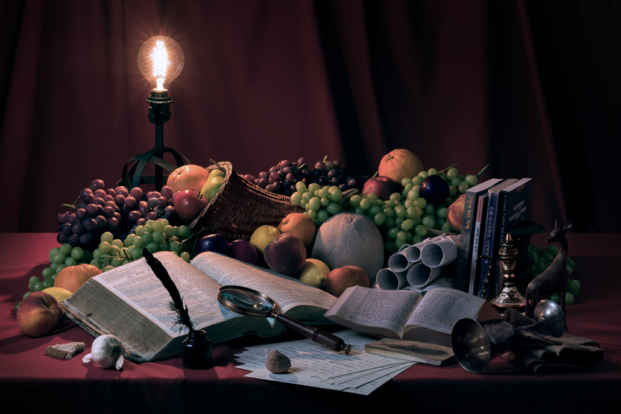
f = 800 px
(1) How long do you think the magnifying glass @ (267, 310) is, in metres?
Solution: 0.241
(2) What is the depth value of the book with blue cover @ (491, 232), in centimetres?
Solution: 151.7
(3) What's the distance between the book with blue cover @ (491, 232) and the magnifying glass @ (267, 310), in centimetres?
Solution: 47.2
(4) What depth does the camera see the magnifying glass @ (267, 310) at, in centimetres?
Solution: 132.8
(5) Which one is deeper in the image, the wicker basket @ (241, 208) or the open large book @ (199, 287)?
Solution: wicker basket
